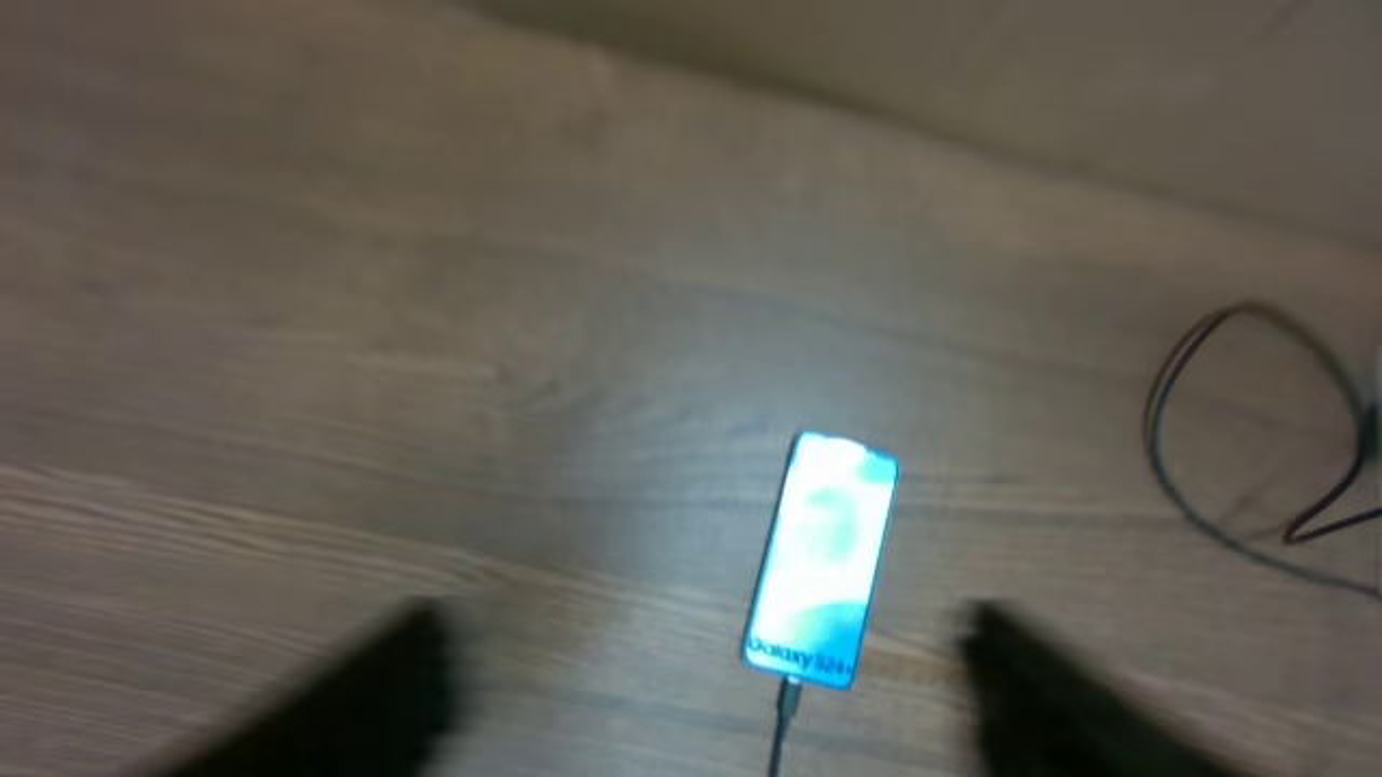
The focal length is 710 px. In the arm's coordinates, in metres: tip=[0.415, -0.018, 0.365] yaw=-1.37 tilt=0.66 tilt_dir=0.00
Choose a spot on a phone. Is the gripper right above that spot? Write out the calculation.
Phone: pixel (817, 575)
Spot straight below the gripper: (600, 549)
Gap right in the picture ≈ 0.143 m
Gap up in the picture ≈ -0.016 m
Picture right, in the arm's axes = (cos(yaw), sin(yaw)) = (cos(-1.37), sin(-1.37)) = (0.199, -0.980)
Picture up, in the arm's axes = (-sin(yaw), cos(yaw)) = (0.980, 0.199)
Move = gap right · picture right + gap up · picture up = 0.143 · (0.199, -0.980) + (-0.016) · (0.980, 0.199) = (0.013, -0.143) m
New position = tip + move = (0.415, -0.018) + (0.013, -0.143) = (0.428, -0.161) m
Distance to move = √(0.013² + (-0.143)²) = 0.144 m
Lined up (within 0.02 m)? 0.144 ≥ 0.02, so no
